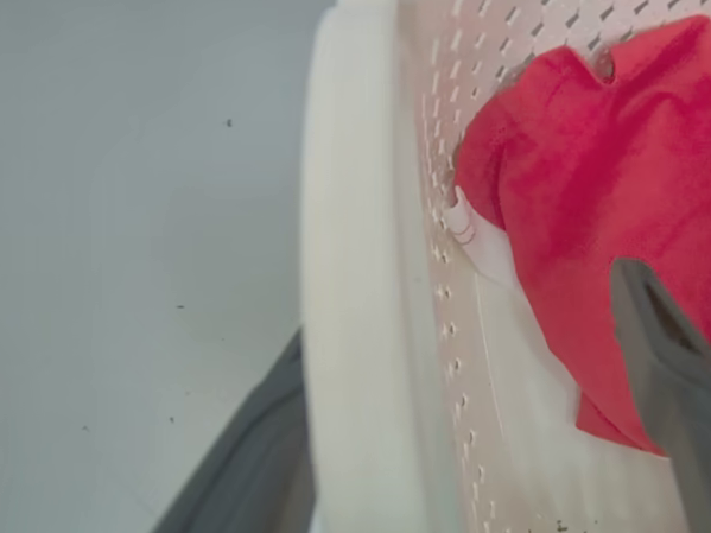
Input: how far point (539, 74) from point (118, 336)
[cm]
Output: Best guess: 18.1 cm.
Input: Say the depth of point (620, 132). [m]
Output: Somewhere near 0.168 m.
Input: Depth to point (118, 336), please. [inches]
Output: About 9.6 in from the camera.
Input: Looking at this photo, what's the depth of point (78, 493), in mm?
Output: Estimated at 244 mm.
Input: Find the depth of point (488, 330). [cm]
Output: Looks like 20.1 cm.
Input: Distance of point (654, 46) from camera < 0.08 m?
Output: Nope.
